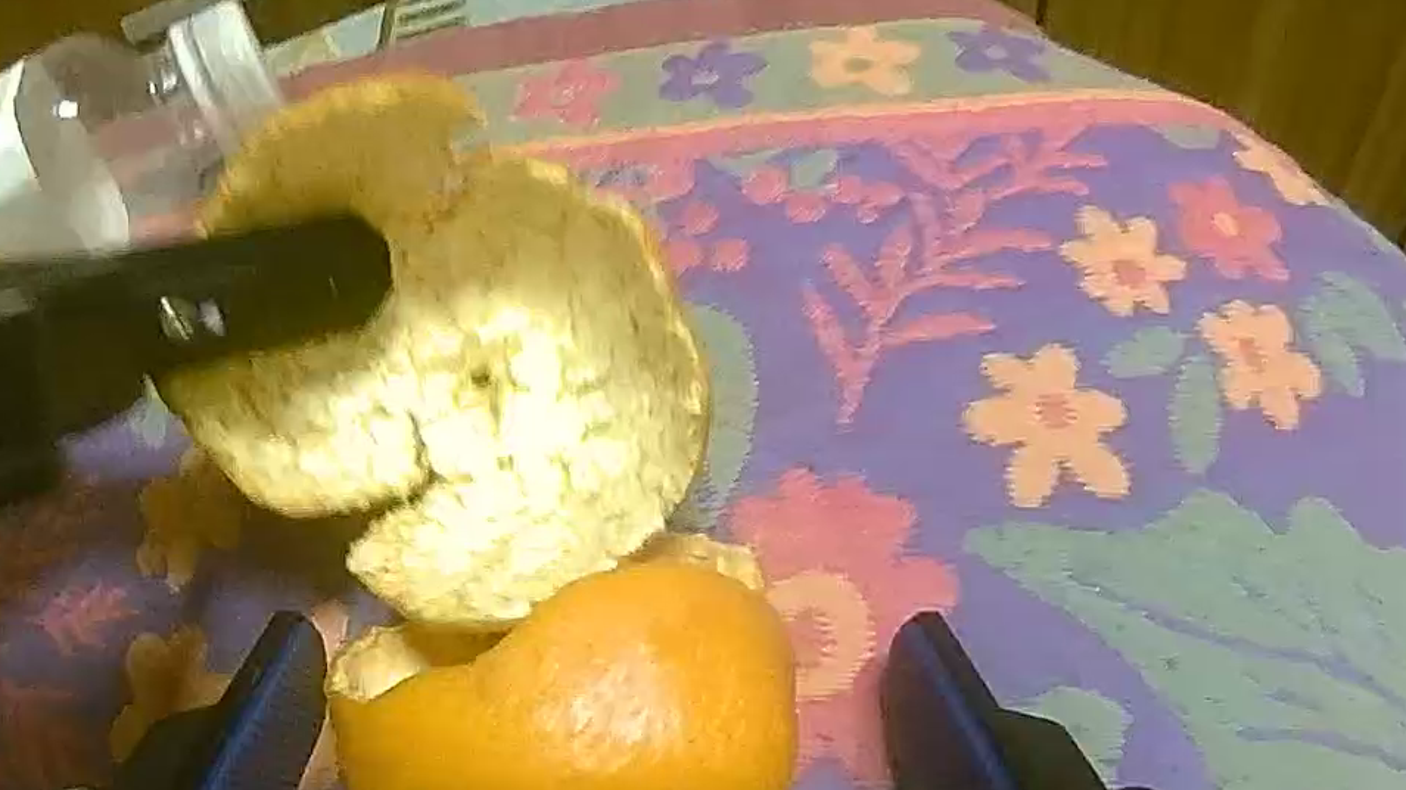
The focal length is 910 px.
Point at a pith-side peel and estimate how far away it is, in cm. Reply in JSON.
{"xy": [501, 389], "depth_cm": 13.7}
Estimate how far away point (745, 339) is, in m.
0.165
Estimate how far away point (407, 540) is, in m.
0.124
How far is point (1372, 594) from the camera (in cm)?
10.9
